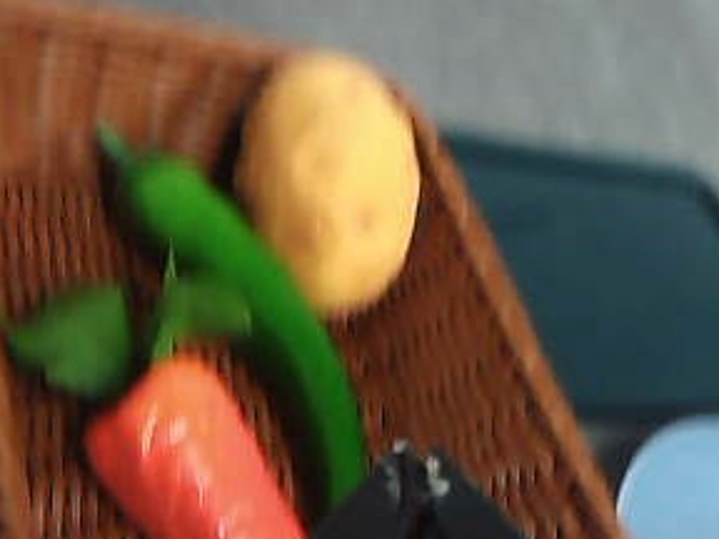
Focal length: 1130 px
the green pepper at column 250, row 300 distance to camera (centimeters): 36.7
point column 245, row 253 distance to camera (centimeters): 37.1
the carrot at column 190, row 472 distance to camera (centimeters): 30.8
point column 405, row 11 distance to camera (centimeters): 60.9
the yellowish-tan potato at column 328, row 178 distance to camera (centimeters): 37.5
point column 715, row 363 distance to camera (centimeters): 53.9
